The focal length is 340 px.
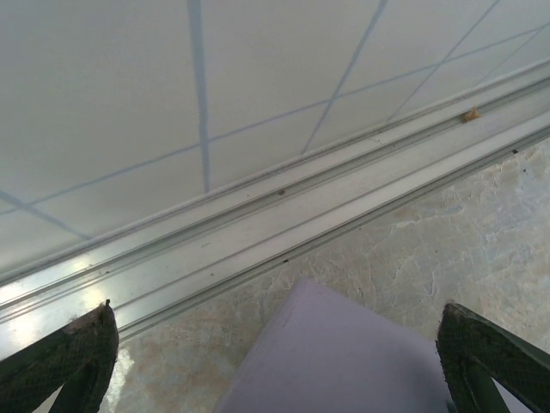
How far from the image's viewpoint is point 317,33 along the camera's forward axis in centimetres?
10.6

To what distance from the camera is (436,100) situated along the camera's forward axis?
243 mm

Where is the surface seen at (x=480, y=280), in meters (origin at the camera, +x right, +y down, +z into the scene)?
(0.107, 0.037, 0.173)

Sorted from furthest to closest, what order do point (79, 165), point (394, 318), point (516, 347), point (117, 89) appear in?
point (394, 318), point (79, 165), point (117, 89), point (516, 347)

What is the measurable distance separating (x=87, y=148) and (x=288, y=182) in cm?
13.4

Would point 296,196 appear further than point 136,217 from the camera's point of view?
Yes

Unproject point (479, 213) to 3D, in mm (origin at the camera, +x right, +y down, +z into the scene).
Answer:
(113, 3, 184)

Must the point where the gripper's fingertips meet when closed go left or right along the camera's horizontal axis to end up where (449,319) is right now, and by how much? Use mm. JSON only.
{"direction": "right", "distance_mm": 46}

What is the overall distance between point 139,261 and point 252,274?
0.071 meters

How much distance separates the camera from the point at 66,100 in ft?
0.273

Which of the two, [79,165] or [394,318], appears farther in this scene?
[394,318]

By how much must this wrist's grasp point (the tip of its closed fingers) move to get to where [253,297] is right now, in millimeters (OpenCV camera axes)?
(-10, 8, 58)

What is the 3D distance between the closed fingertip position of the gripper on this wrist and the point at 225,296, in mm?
61

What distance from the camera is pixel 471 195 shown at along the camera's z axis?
0.612 ft

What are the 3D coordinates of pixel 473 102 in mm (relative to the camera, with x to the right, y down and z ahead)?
(157, -83, 262)

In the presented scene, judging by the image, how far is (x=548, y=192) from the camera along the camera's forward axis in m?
0.196

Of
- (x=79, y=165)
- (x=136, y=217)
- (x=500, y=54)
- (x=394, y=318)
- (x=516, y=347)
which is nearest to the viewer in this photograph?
(x=516, y=347)

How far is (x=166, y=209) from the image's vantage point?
196 millimetres

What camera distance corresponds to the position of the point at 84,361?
0.261 feet

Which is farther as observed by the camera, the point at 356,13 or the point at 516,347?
the point at 356,13

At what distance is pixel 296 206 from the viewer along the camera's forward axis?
8.46 inches

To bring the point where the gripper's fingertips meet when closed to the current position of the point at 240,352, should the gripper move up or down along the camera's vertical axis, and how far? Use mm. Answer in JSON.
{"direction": "down", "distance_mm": 30}

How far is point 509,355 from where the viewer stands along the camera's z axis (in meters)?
0.068

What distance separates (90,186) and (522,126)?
0.850 ft

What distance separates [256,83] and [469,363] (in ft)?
0.340

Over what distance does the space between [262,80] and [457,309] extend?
0.302ft

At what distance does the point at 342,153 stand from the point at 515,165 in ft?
0.336
